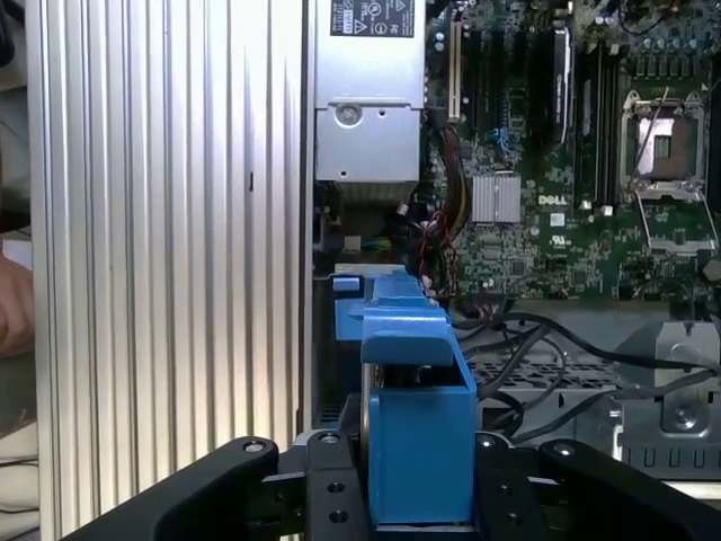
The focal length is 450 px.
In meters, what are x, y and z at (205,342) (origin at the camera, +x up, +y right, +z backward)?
(-0.063, -0.148, -0.428)

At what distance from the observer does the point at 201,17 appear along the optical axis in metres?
0.420

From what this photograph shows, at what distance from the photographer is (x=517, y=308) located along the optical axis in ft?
1.407

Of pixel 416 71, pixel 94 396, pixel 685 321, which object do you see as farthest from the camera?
pixel 94 396

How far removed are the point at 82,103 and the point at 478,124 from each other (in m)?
0.373

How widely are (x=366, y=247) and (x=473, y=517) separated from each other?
10.52 inches

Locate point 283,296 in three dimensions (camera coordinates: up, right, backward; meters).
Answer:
(-0.020, -0.073, -0.429)

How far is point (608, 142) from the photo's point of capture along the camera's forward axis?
0.401m

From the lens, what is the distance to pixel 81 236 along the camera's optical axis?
1.384 feet

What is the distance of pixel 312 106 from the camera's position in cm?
26.1

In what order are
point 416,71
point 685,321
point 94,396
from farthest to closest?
point 94,396 → point 685,321 → point 416,71

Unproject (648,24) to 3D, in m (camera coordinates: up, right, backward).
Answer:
(0.229, 0.262, -0.401)

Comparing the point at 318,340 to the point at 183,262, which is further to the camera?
the point at 183,262

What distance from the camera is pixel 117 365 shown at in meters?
0.425

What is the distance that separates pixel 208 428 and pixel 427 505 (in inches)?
15.06

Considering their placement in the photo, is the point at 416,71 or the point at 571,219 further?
the point at 571,219

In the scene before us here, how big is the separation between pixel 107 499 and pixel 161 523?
438 millimetres

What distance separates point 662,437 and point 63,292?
53.5 cm

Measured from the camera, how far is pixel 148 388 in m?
0.426

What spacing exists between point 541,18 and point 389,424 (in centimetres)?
43.1

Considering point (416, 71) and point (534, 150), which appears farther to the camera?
point (534, 150)

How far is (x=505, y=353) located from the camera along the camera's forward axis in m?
0.426

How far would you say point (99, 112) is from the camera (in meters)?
0.420
